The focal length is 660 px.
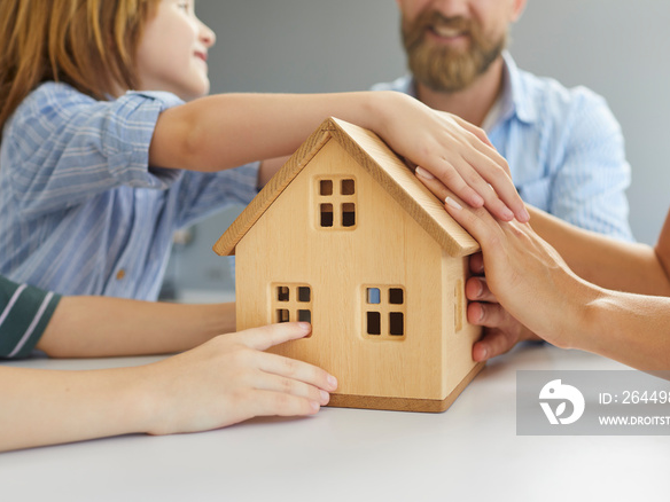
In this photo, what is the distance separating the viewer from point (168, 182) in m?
1.00

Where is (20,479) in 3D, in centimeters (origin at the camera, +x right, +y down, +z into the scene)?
(-23, 17, 49)

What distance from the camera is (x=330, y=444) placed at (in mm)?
554

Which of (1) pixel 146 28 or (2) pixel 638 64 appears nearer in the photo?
(1) pixel 146 28

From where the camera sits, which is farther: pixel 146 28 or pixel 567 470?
pixel 146 28

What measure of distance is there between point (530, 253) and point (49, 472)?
50cm

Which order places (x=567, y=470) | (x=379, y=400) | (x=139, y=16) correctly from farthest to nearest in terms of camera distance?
(x=139, y=16) → (x=379, y=400) → (x=567, y=470)

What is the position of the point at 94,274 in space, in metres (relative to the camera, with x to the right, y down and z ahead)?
(-0.45, 0.04, 1.24)

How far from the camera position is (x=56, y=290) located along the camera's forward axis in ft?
4.00

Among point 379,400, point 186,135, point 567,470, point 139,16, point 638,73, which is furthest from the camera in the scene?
point 638,73

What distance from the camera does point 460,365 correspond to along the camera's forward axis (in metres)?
0.70

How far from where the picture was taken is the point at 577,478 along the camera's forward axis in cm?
47

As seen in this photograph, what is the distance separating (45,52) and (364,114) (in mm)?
792

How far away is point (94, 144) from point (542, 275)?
66cm

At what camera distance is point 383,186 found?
0.64 metres

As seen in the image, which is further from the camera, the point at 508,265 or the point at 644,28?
the point at 644,28

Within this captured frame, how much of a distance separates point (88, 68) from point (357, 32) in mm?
2081

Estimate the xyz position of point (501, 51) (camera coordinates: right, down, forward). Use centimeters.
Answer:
(46, -55, 181)

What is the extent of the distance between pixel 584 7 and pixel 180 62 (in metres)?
2.10

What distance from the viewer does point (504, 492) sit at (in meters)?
0.45

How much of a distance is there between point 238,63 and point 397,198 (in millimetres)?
2960

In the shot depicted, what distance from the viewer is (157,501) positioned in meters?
0.44

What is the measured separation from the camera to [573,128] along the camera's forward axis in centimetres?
168
